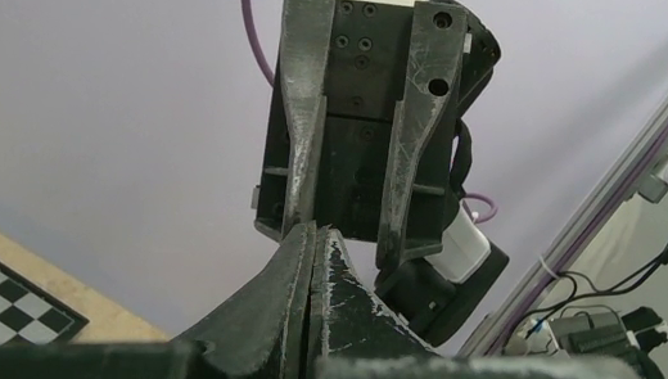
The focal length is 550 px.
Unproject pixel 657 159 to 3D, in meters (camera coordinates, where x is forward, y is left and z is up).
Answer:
(0.741, -0.443, 0.040)

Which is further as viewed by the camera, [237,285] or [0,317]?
[237,285]

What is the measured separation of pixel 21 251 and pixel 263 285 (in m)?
0.886

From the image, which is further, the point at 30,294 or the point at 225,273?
the point at 225,273

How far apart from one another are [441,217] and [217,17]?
25.25 inches

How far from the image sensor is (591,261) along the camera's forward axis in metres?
0.844

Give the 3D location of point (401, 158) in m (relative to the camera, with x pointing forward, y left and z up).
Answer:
(0.196, -0.024, 0.011)

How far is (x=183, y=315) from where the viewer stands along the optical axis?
914 mm

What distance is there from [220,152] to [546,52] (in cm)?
49.1

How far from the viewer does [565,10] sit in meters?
0.722

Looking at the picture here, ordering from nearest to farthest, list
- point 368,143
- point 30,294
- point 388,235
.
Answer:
point 388,235 → point 368,143 → point 30,294

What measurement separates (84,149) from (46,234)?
0.157m

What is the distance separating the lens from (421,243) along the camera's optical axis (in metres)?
0.220

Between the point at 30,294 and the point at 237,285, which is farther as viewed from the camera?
the point at 237,285

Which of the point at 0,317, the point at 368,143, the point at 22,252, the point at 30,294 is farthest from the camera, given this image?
the point at 22,252

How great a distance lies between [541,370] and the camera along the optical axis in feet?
0.111

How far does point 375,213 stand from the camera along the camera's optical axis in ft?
0.763

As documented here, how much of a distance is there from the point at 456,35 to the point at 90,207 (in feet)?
2.592

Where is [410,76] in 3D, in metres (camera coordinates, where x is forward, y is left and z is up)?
(0.213, -0.030, 0.044)

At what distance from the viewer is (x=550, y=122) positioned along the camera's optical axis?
76.5 cm

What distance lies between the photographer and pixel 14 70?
0.822 metres

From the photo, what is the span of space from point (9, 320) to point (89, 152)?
262 millimetres

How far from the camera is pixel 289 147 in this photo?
219mm
